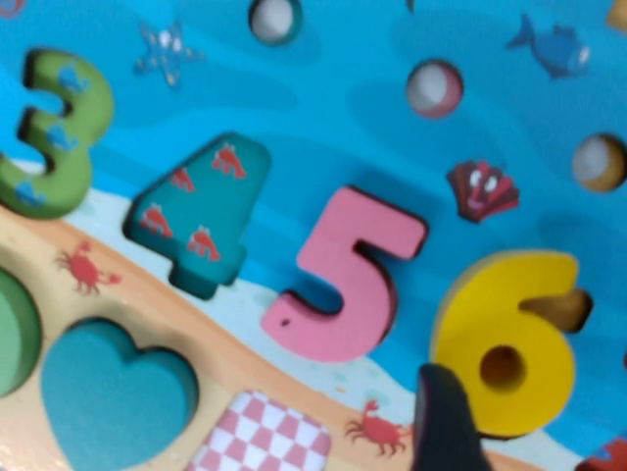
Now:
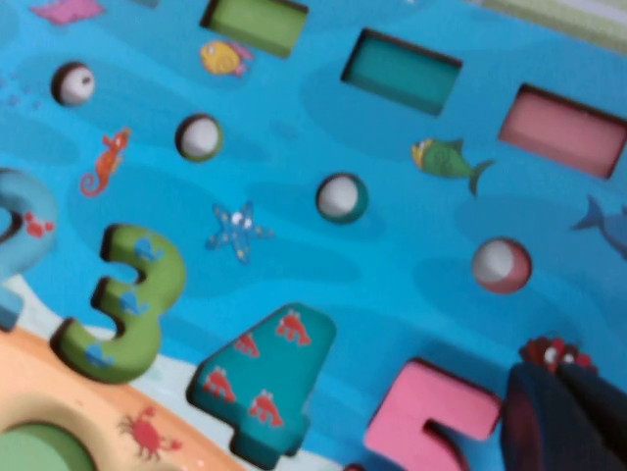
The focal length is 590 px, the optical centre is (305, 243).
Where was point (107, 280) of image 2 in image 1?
[32, 110]
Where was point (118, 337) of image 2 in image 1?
[48, 173]
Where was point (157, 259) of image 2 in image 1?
[83, 90]
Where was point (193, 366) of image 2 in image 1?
[127, 200]
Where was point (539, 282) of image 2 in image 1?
[470, 105]
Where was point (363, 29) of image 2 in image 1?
out of view
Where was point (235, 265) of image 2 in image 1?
[165, 91]
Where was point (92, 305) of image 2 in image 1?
[18, 138]
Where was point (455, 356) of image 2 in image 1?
[386, 182]
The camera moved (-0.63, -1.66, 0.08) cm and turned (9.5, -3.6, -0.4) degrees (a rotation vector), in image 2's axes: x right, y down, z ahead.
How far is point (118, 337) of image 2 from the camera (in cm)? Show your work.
In image 1: (48, 173)
Lens distortion: small
Without the rotation = (48, 173) rotated by (-9.5, 3.6, 0.4) degrees = (93, 270)
Parallax in y = 270 - 337 = -67 px
Pixels from centre = 270 - 243 = 27 px
Depth = (focal length · move down - pixels from centre · move ahead) / parallax = (590 · (-1.66) - 27 · 0.08) / (-67) = (-979.4 - 2.16) / (-67) = -981.56 / (-67) = 14.7 cm
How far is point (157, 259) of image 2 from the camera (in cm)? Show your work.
In image 1: (83, 90)
Lens distortion: small
Without the rotation = (83, 90) rotated by (-9.5, 3.6, 0.4) degrees = (131, 192)
Parallax in y = 192 - 259 = -67 px
Pixels from centre = 192 - 243 = -51 px
Depth = (focal length · move down - pixels from centre · move ahead) / parallax = (590 · (-1.66) - (-51) · 0.08) / (-67) = (-979.4 - (-4.08)) / (-67) = -975.32 / (-67) = 14.6 cm
